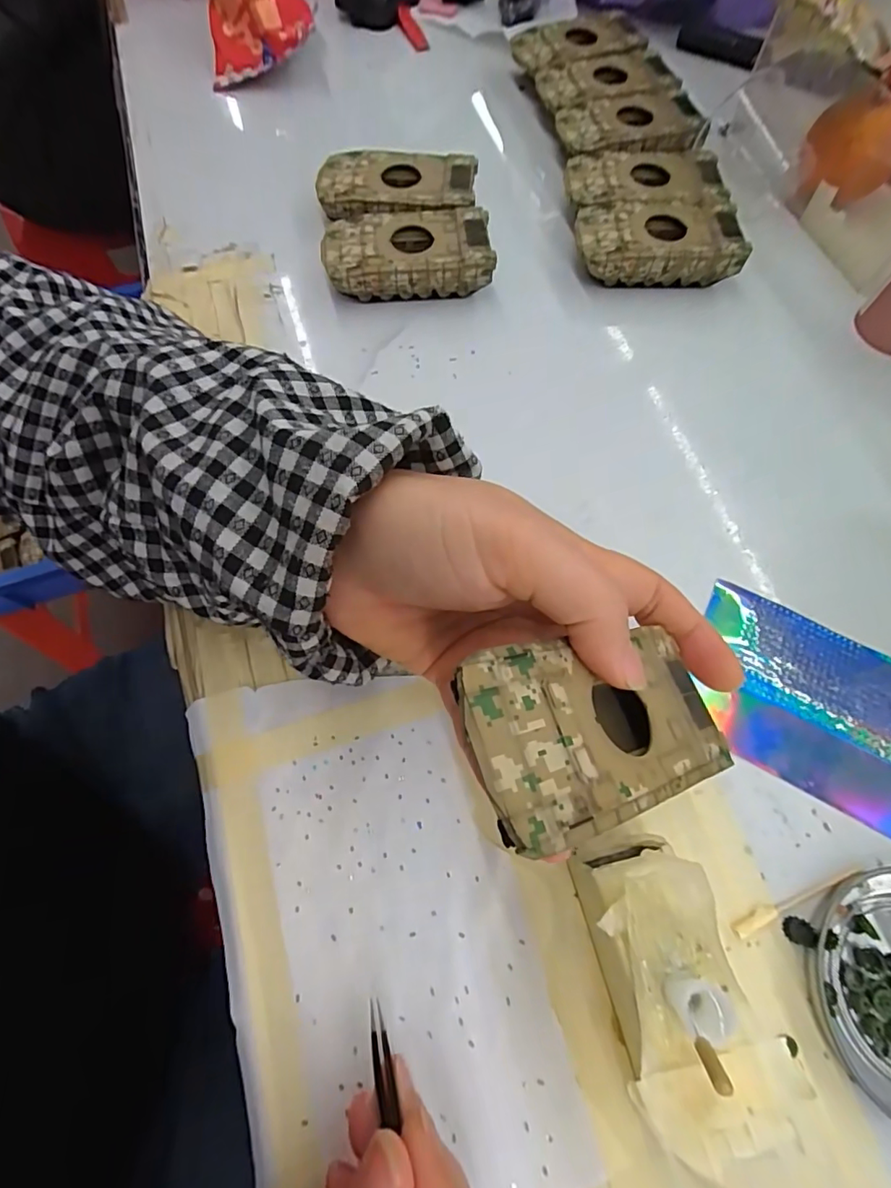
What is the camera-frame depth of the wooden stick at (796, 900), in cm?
19.6
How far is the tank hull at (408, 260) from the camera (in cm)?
30.9
